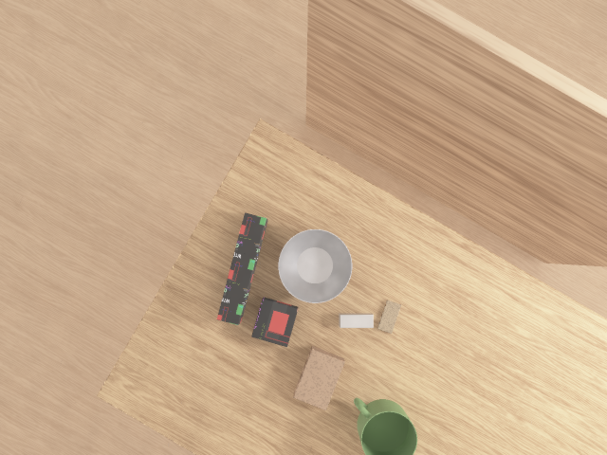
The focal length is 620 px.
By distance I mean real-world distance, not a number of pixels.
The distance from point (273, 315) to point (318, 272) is 10.5 cm.
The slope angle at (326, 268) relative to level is 1°.
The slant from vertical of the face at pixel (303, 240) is 38°.
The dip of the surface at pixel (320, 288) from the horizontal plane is 48°.
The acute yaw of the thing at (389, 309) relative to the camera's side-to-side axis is 71°.
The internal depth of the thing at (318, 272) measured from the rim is 3.8 cm.
